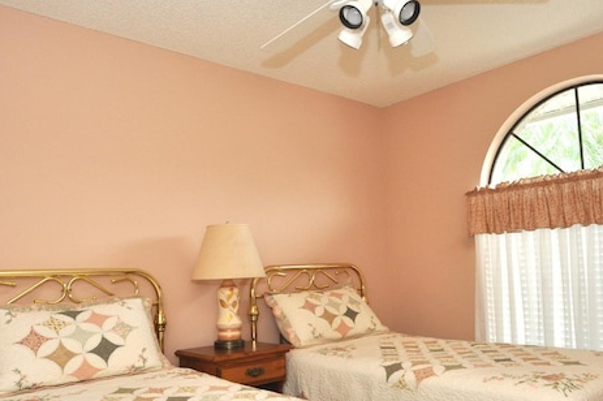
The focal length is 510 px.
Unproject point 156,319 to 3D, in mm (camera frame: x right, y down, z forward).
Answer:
(-819, 677, 2856)

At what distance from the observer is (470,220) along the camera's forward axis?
3.62 meters

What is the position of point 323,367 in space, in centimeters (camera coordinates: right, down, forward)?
(12, 89, 265)

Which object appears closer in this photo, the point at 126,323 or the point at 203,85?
the point at 126,323

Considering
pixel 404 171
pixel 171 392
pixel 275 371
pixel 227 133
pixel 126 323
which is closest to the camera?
pixel 171 392

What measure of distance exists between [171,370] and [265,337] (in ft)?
3.51

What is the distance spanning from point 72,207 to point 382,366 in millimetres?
1806

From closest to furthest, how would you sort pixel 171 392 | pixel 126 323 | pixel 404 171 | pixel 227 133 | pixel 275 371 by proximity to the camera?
1. pixel 171 392
2. pixel 126 323
3. pixel 275 371
4. pixel 227 133
5. pixel 404 171

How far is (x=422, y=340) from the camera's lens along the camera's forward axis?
303cm

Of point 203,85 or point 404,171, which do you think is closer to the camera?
point 203,85

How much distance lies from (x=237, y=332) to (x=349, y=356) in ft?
2.37

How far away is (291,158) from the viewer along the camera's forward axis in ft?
12.3

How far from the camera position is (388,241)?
14.2 feet

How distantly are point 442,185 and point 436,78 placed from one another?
0.81m

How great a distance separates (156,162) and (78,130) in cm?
45

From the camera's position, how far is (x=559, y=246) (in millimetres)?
3194

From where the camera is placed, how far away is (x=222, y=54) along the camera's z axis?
3281 mm

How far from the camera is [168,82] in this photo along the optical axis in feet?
10.4

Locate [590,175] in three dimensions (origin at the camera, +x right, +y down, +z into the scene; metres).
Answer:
(1.75, -0.15, 3.03)

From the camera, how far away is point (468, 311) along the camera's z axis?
12.1 ft

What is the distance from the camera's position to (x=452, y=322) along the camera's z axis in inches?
149

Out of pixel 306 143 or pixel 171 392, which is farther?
pixel 306 143

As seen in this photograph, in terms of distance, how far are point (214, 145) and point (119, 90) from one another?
66 cm
